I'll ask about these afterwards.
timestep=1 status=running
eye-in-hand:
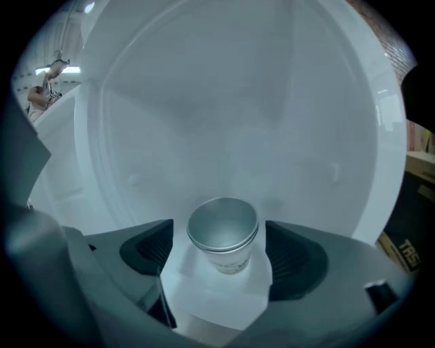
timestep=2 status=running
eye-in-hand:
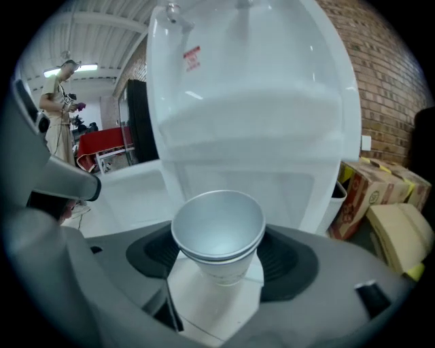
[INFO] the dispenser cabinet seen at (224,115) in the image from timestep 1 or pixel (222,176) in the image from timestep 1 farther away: pixel (222,176) in the image from timestep 1
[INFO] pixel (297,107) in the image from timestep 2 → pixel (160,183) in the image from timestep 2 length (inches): 10
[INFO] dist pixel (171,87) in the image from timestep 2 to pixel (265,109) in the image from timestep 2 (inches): 6
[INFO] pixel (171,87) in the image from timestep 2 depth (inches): 5
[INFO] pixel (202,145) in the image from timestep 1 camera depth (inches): 8
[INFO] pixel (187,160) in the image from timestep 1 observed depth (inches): 8
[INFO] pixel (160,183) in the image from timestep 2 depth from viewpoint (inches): 8
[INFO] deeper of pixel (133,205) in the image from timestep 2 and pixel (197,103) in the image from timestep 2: pixel (133,205) in the image from timestep 2
